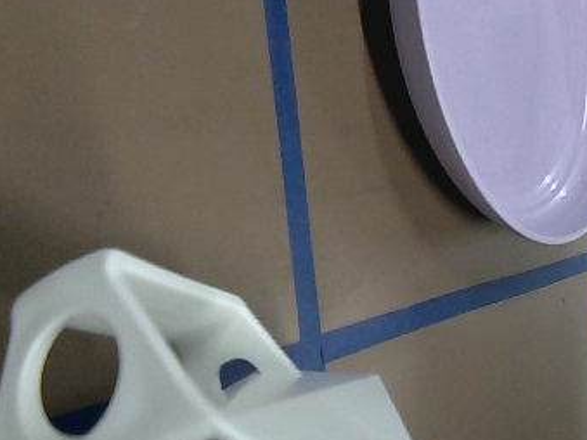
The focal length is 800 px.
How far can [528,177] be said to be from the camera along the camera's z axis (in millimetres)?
358

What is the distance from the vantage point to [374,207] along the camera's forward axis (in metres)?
0.284

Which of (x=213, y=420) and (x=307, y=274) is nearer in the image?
(x=213, y=420)

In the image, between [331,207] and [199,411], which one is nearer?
[199,411]

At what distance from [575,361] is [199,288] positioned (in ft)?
0.825

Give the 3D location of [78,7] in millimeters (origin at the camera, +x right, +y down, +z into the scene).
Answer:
(-51, -51, 205)

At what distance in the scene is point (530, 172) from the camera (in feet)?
1.175

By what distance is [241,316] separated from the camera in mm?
229

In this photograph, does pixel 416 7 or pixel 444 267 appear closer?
pixel 416 7

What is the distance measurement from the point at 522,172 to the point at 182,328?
0.196 meters

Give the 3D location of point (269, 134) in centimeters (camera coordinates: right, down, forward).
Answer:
(-0.7, -2.6, 24.9)

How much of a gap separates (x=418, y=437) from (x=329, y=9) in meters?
0.157

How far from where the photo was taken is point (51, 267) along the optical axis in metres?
0.196

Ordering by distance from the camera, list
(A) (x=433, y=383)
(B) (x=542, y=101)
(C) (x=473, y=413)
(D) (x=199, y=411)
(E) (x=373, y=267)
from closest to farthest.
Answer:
(D) (x=199, y=411), (E) (x=373, y=267), (A) (x=433, y=383), (C) (x=473, y=413), (B) (x=542, y=101)

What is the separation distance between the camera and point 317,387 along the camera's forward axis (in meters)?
0.211

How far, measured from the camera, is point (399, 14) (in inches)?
10.70

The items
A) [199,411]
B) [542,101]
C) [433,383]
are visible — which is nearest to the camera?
[199,411]

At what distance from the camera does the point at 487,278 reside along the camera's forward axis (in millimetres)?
339

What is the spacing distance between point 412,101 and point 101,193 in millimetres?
124

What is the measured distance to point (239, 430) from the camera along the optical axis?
0.528 feet

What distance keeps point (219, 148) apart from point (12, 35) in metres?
0.063

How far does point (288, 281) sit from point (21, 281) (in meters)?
0.086

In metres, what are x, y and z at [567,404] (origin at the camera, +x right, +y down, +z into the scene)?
(0.138, 0.093, 0.391)
